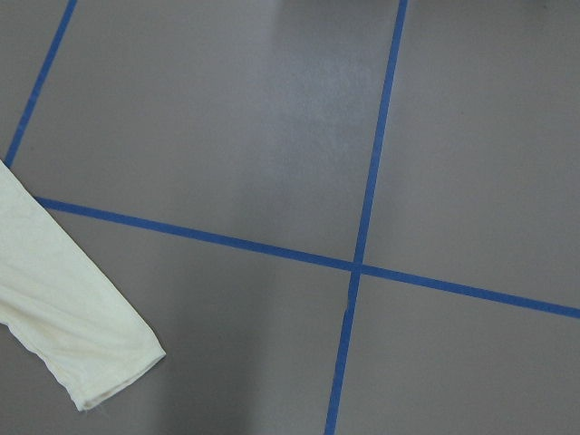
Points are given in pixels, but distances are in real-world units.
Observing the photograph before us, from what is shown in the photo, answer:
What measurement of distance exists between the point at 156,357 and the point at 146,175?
19.4 centimetres

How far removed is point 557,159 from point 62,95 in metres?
0.58

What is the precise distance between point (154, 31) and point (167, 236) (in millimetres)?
256

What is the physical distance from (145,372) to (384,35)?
47.1cm

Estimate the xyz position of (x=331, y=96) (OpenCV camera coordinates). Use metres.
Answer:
(0.047, -0.142, 0.496)

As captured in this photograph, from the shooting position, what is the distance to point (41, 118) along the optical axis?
47.8 cm

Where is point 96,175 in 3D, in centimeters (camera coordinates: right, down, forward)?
(-21.6, -4.5, 46.4)

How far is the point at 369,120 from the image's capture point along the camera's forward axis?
491mm

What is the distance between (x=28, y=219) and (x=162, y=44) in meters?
0.25

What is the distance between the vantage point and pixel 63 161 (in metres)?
0.47

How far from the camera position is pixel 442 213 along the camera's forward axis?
46.6 centimetres

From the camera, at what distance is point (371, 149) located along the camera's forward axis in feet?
1.58

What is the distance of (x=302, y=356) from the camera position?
16.74 inches

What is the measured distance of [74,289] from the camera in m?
0.43

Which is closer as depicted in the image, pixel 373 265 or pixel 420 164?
pixel 373 265

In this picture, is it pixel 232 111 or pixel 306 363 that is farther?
pixel 232 111

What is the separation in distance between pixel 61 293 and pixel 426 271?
384mm

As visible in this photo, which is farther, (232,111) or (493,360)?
(232,111)

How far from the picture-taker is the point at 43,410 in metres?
0.41

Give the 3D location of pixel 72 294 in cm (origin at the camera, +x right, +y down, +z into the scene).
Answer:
(-22.6, 8.1, 43.2)

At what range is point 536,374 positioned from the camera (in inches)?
16.86
